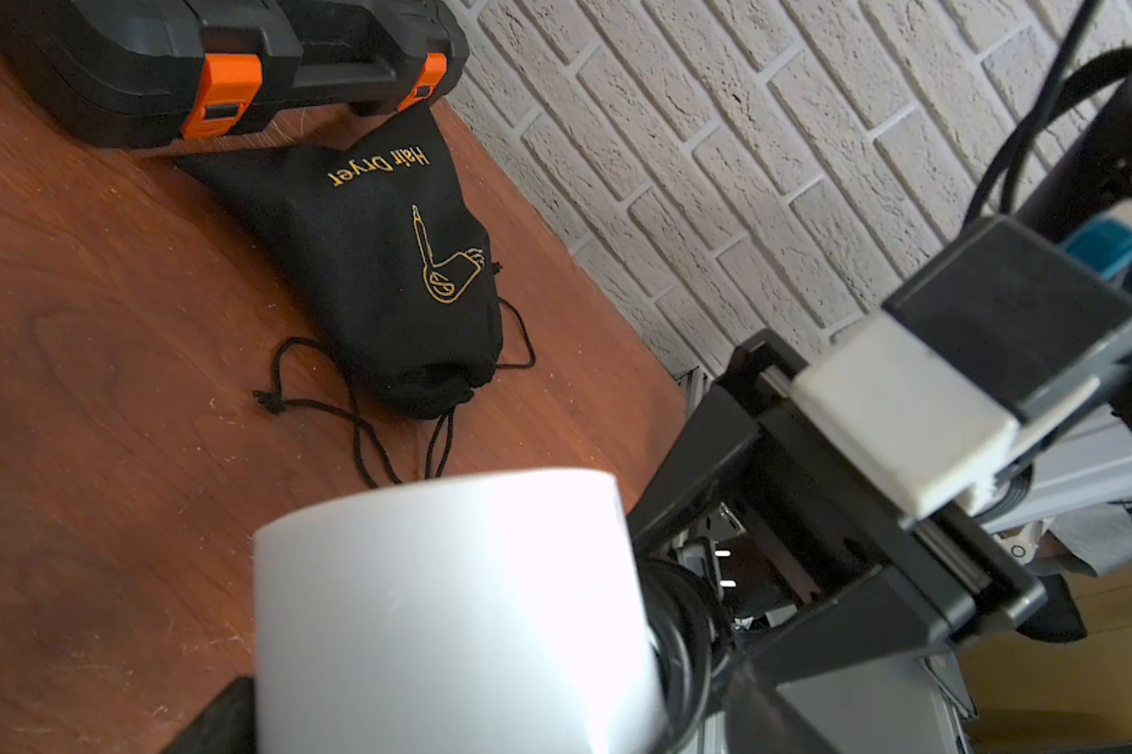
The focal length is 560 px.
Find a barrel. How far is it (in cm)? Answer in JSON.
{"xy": [440, 638], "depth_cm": 6.9}
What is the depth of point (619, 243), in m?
0.714
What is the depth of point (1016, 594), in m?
0.151
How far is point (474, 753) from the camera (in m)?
0.067
